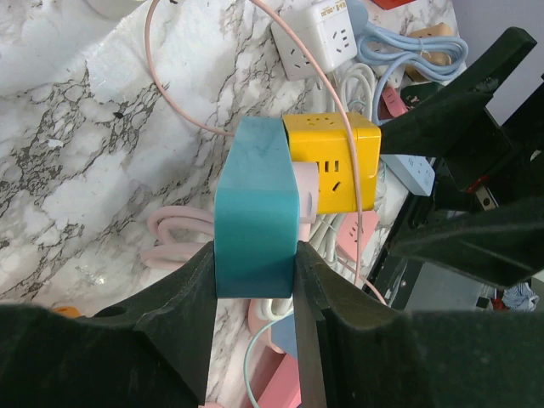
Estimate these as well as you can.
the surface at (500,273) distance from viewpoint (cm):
20.6
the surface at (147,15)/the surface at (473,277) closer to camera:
surface at (473,277)
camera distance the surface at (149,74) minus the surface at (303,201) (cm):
6.4
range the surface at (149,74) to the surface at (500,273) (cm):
27.8
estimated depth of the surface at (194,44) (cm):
27.0
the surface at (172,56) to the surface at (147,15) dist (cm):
3.2
